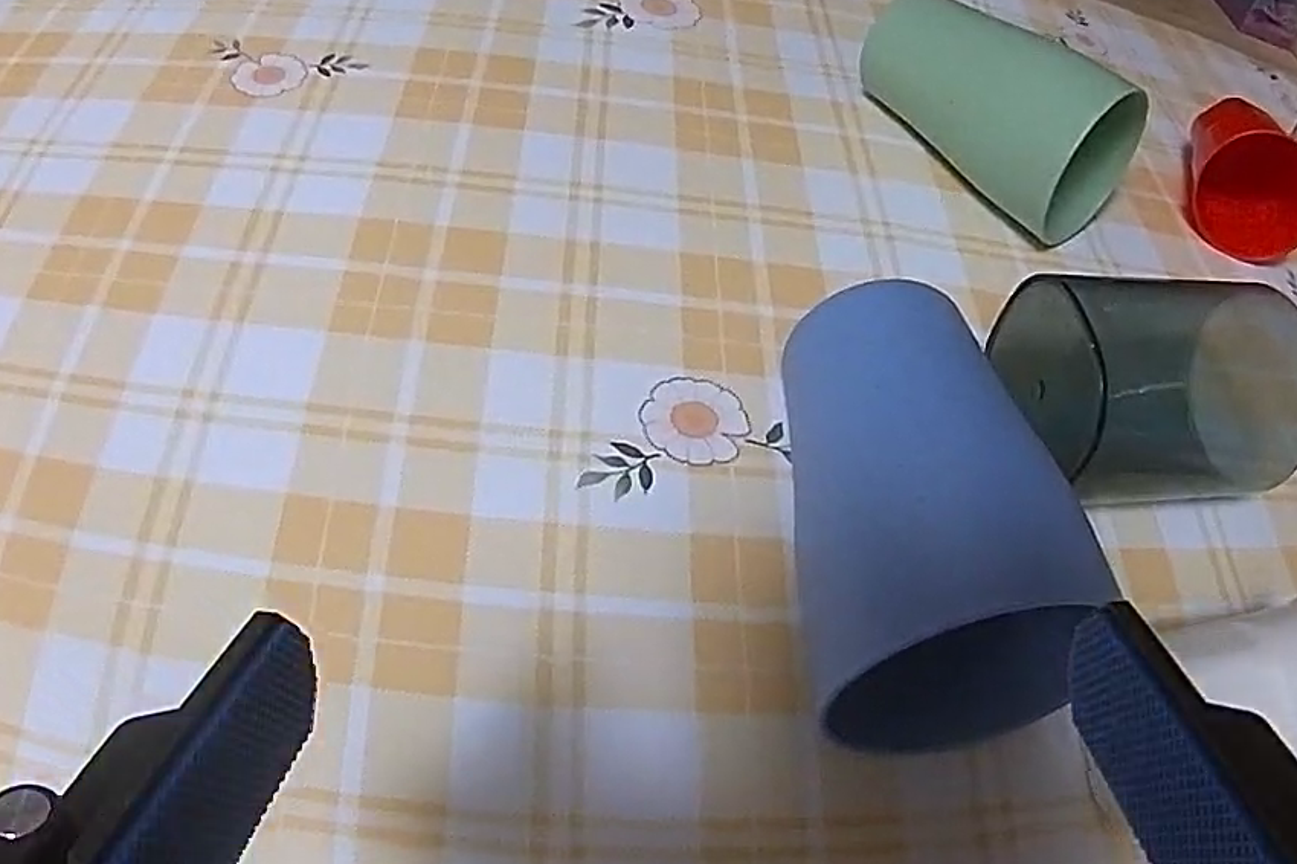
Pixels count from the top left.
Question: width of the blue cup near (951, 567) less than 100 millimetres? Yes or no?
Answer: yes

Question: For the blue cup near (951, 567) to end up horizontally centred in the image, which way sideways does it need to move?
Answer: left

